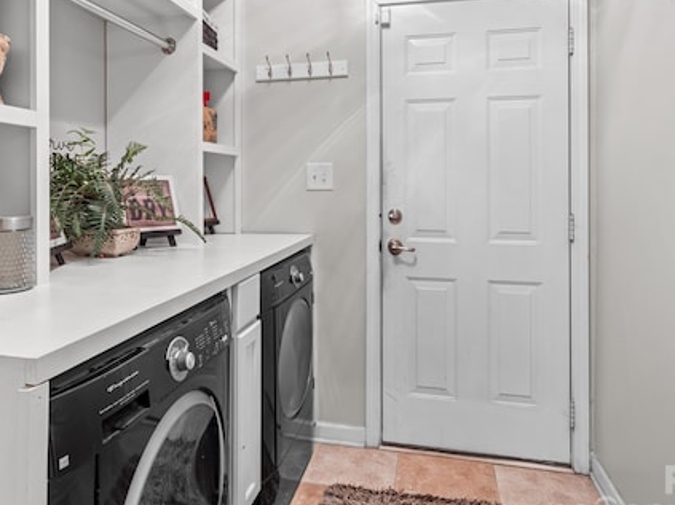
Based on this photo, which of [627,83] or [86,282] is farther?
[627,83]

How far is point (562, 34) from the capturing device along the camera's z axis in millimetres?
2071

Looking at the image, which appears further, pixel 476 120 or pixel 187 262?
pixel 476 120

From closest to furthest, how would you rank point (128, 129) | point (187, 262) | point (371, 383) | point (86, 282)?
point (86, 282), point (187, 262), point (128, 129), point (371, 383)

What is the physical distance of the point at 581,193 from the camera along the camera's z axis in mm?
2108

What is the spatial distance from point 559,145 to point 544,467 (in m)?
1.35

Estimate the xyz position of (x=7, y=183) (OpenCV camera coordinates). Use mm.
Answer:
(-792, -165, 1168)

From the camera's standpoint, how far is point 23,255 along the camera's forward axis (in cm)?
111

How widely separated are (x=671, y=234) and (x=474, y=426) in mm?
1210

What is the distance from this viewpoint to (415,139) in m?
2.22

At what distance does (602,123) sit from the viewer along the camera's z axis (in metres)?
2.01

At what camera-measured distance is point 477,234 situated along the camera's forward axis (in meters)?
2.20

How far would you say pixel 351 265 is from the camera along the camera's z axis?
232 centimetres

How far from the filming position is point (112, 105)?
1.98m

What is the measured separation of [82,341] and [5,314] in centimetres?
24

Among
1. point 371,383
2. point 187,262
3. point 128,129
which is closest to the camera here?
point 187,262

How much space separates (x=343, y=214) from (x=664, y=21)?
1.35m

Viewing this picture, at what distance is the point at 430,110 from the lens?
7.19 feet

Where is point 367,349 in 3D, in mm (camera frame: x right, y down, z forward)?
(133, 435, 2323)

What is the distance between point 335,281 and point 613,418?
120 centimetres

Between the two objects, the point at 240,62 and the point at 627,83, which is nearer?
the point at 627,83

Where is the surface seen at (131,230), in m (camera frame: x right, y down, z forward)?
(-0.68, -0.08, 1.62)

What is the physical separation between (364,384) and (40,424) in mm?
1784
